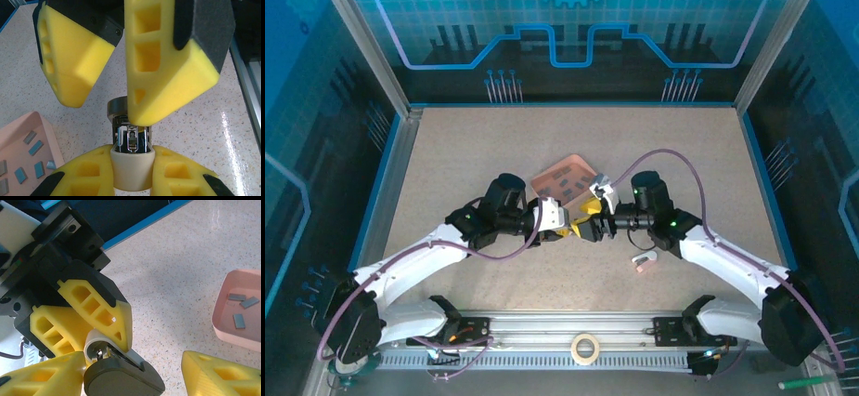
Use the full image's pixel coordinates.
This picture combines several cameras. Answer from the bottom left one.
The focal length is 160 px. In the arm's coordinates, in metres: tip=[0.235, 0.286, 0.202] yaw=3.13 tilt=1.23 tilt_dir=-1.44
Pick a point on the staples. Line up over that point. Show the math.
Staples: at (238, 320)
Going straight down, the gripper lands at: (141, 367)
Error right in the picture: about 0.120 m
Error up in the picture: about 0.115 m
Picture right, in the arm's axes = (cos(yaw), sin(yaw)) = (cos(3.13), sin(3.13)) = (-1.000, 0.012)
Picture up, in the arm's axes = (-sin(yaw), cos(yaw)) = (-0.012, -1.000)
Move = error right * picture right + error up * picture up = 0.120 * (-1.000, 0.012) + 0.115 * (-0.012, -1.000) = (-0.121, -0.114) m
Goal = tip + move = (0.235, 0.286) + (-0.121, -0.114) = (0.114, 0.172) m
Length of the move = sqrt((-0.121)^2 + (-0.114)^2) = 0.166 m
Lined up before moving (within 0.02 m)? 0.166 >= 0.02, so no
